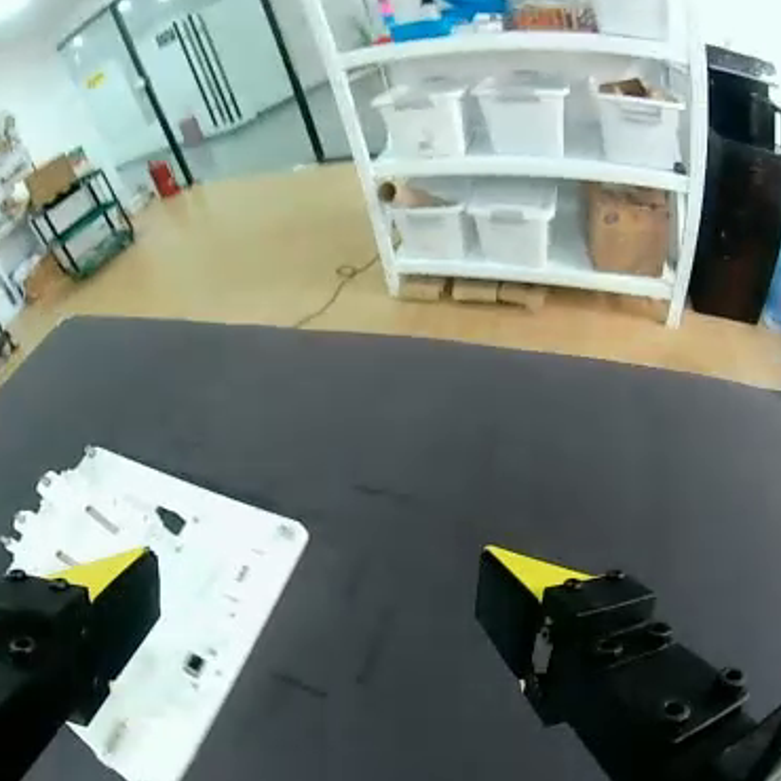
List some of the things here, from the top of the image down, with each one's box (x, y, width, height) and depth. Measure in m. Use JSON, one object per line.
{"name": "blue plastic object", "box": [388, 17, 66, 25], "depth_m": 0.871}
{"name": "white plastic bin", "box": [473, 70, 97, 86], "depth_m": 0.970}
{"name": "white plastic bin", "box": [372, 80, 94, 78], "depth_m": 1.107}
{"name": "white plastic bin", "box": [593, 84, 93, 87], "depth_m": 0.830}
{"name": "cardboard box", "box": [23, 154, 59, 57], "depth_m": 2.294}
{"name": "white plastic bin", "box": [466, 179, 91, 89], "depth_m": 1.233}
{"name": "cardboard box", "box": [583, 184, 88, 93], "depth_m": 1.072}
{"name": "white plastic bin", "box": [388, 184, 81, 76], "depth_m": 1.398}
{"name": "white storage shelf", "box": [395, 211, 280, 89], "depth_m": 1.275}
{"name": "cardboard box", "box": [25, 253, 45, 51], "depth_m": 2.805}

